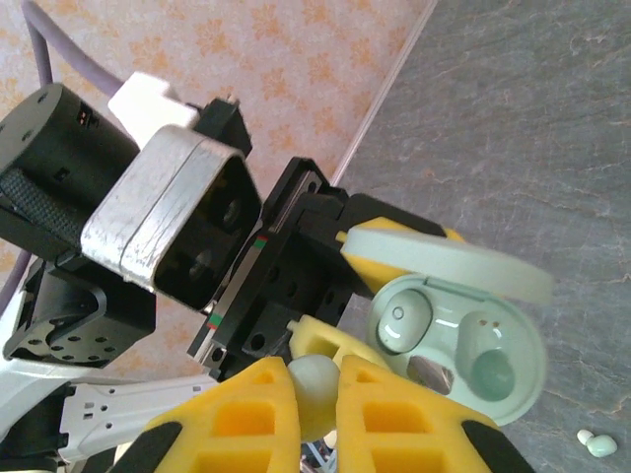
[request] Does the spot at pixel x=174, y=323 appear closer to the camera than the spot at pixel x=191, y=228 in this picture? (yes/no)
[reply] No
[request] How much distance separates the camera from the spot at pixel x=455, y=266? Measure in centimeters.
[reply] Approximately 9.1 cm
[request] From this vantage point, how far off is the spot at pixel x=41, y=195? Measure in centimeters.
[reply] Approximately 15.3 cm
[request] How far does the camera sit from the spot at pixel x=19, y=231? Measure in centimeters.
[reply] Approximately 16.7 cm
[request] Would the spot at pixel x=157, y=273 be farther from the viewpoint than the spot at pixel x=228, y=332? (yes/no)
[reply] No
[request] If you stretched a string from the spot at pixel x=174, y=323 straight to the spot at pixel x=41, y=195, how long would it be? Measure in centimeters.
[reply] Approximately 62.9 cm
